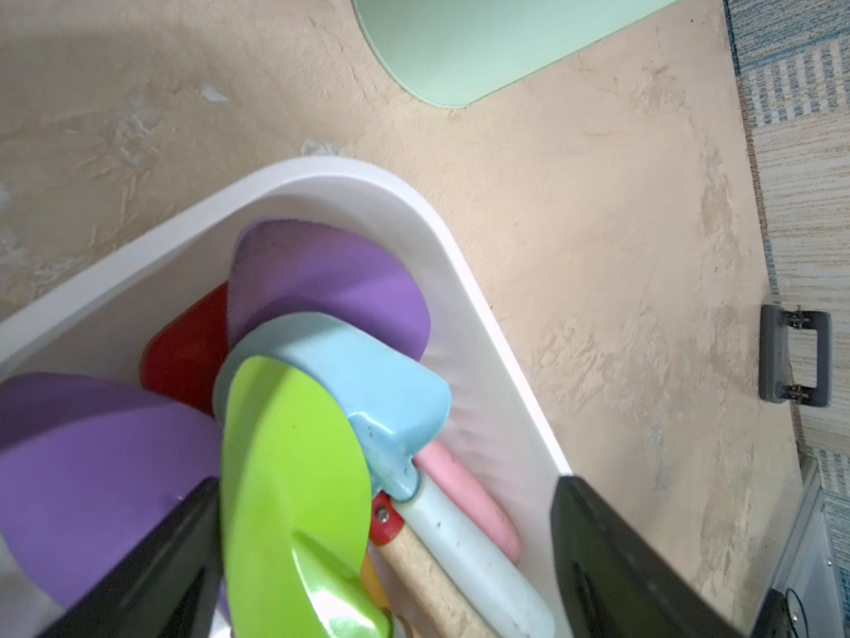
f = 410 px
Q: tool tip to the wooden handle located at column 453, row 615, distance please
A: 4.3 inches
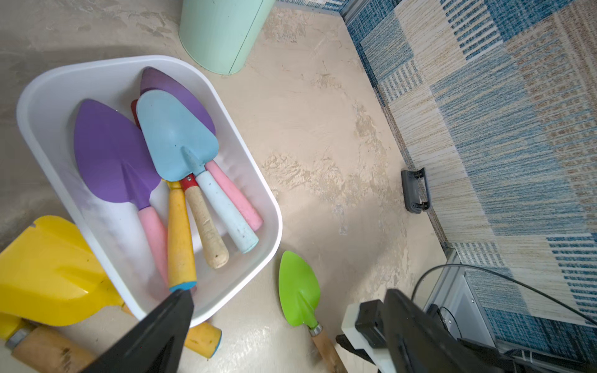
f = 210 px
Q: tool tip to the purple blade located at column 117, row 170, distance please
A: 9.2 inches
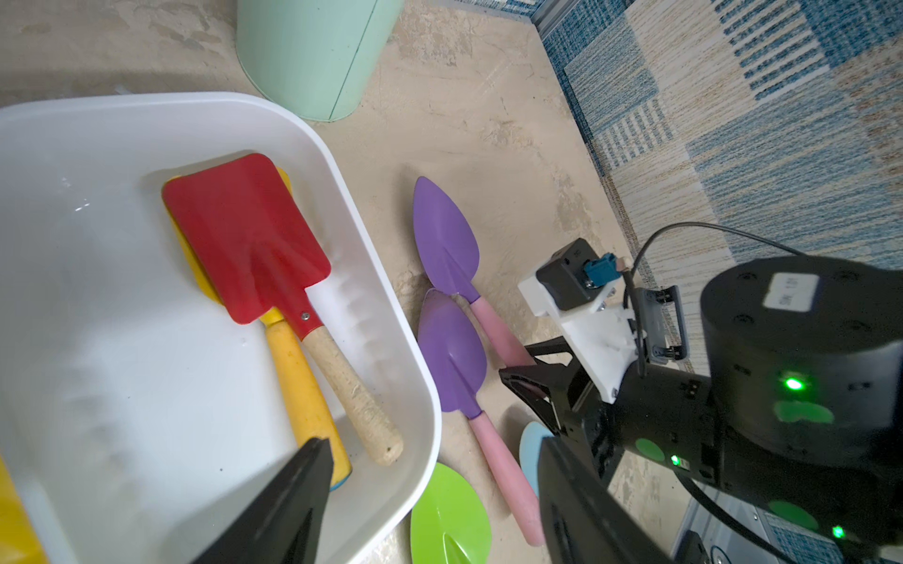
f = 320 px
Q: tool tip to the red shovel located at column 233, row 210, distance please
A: 7.4 inches
